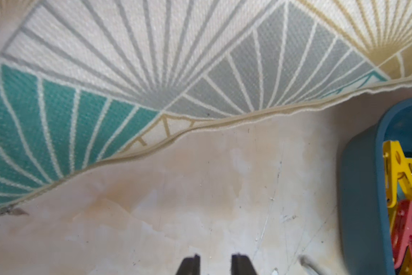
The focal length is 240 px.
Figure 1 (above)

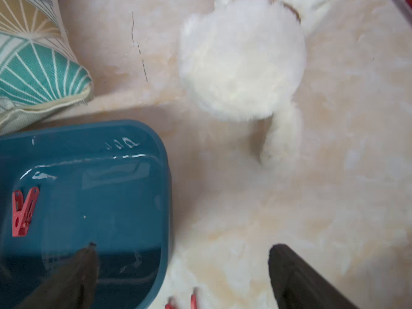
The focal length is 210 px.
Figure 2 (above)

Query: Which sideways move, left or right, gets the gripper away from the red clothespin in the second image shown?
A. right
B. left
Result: A. right
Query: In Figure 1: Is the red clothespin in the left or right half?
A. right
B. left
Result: A. right
